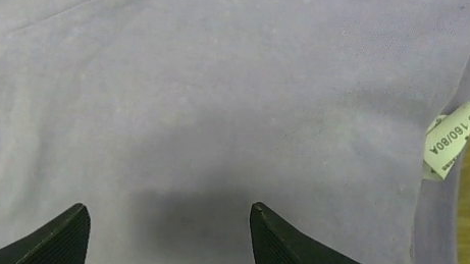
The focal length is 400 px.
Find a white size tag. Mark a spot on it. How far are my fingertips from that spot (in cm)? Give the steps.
Where the fingertips would meet: at (166, 214), depth ~ 14.9 cm
White size tag: at (451, 139), depth ~ 15.0 cm
Forward = object depth - fingertip depth = 15.0 - 14.9 = 0.1 cm
Right of the fingertips ~ 10.7 cm
Down from the fingertips ~ -2.8 cm
Straight-line distance = sqrt(forward**2 + right**2 + down**2) = sqrt(0.1**2 + 10.7**2 + (-2.8)**2) = 11.1 cm
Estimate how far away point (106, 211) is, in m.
0.185
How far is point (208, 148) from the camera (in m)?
0.170
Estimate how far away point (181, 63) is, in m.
0.168
